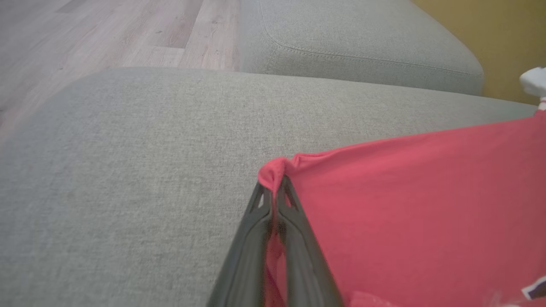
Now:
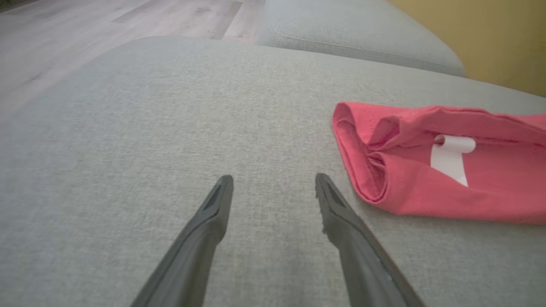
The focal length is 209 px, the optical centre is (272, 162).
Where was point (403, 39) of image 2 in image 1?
[424, 42]
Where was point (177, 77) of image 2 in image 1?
[163, 199]
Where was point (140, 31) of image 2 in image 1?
[94, 22]
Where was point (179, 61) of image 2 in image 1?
[159, 148]
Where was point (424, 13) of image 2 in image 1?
[428, 0]
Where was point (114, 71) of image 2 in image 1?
[48, 189]
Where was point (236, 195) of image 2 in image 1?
out of view
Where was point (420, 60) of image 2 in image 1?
[444, 70]
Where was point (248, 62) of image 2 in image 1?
[269, 136]
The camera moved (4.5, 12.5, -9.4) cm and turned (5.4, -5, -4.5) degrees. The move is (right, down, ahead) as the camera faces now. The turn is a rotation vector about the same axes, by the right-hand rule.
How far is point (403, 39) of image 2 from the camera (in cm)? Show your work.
Match in image 1: (424, 42)
Lens distortion: too large to triangulate
Depth by eye ≈ 51.1 cm
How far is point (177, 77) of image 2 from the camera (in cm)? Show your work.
Match in image 1: (163, 199)
Lens distortion: small
With the camera's turn undone = (163, 199) rotated by (-5.4, 5, 4.5) degrees = (180, 210)
Disparity in y = 210 − 77 = 133 px
Pixels from centre = 210 − 162 = 48 px
Depth = (focal length × move down − pixels from centre × move ahead) / disparity = (209 × 12.5 − 48 × (-9.4)) / 133 = (2612.5 − (-451.2)) / 133 = 3063.7 / 133 = 23.0 cm
